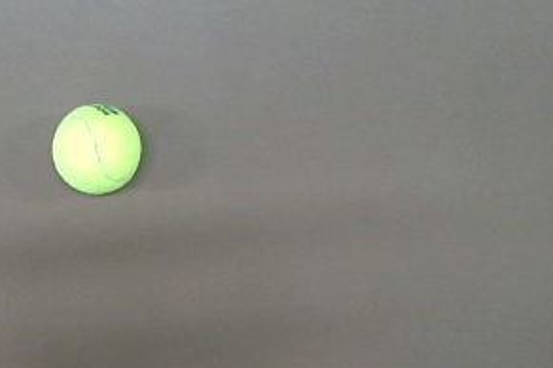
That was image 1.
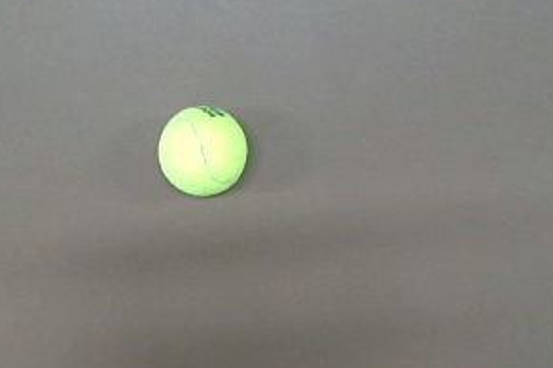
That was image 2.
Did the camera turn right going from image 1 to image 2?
no
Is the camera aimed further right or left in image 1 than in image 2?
right
